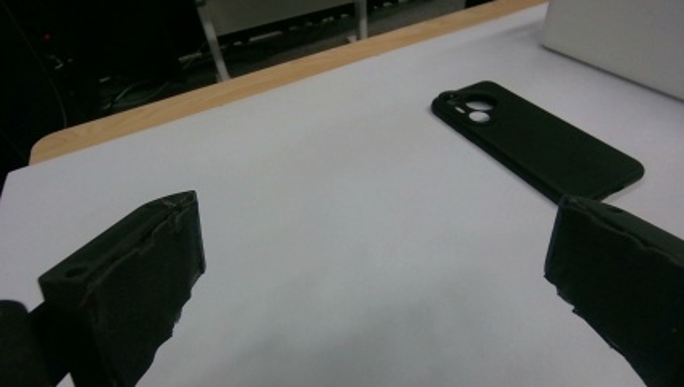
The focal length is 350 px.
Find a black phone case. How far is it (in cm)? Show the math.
Position in the image: (562, 160)
Edge pixels: (440, 96), (614, 191)
Size in the image = √((614 − 440)² + (191 − 96)²) = 198 px
True size ≈ 16.0 cm
Depth = focal length × true size ÷ size in the image = 350 × 16.0 ÷ 198 = 28.3 cm
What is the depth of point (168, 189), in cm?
28.4
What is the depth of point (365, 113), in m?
0.34
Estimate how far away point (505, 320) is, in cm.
19.1
